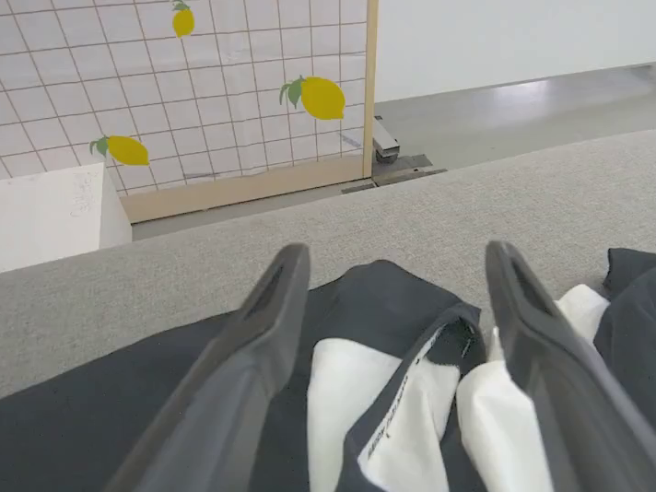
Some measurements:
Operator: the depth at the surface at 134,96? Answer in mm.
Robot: 732 millimetres
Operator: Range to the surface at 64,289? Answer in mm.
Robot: 312 millimetres
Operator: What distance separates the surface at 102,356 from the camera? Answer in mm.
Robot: 267 millimetres
